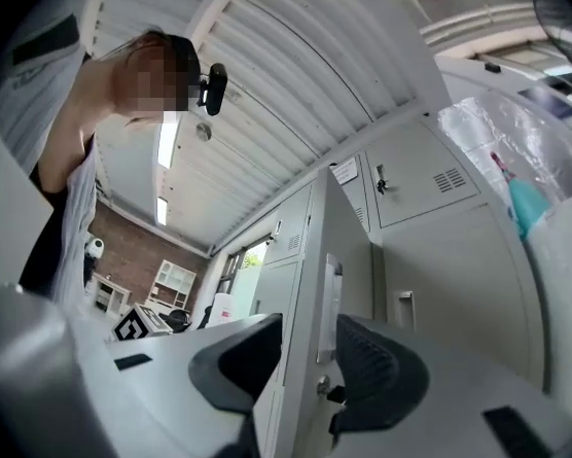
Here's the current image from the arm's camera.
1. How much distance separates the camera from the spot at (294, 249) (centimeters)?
The camera is 63.5 cm from the spot at (294, 249).
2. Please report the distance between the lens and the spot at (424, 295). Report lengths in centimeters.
Roughly 20.7 cm.
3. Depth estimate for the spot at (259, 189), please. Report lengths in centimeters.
About 243.8 cm.
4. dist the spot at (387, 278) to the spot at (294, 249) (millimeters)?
About 396 mm.
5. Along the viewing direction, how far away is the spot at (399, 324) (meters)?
It's roughly 0.216 m from the lens.
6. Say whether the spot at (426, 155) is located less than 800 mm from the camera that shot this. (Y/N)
Y
